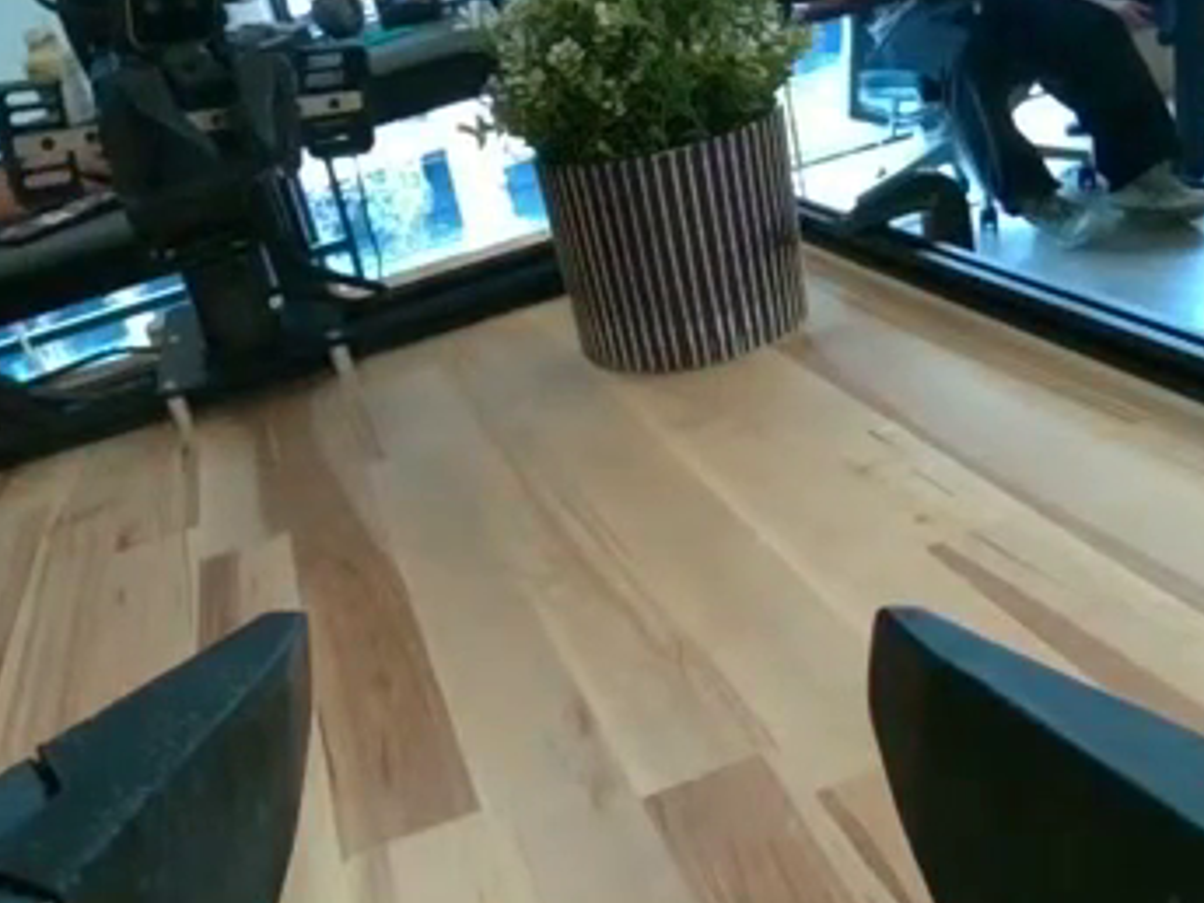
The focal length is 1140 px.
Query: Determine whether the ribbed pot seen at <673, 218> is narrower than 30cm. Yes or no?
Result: Yes.
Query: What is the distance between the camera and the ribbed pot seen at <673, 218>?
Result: The camera is 562mm from the ribbed pot seen at <673, 218>.
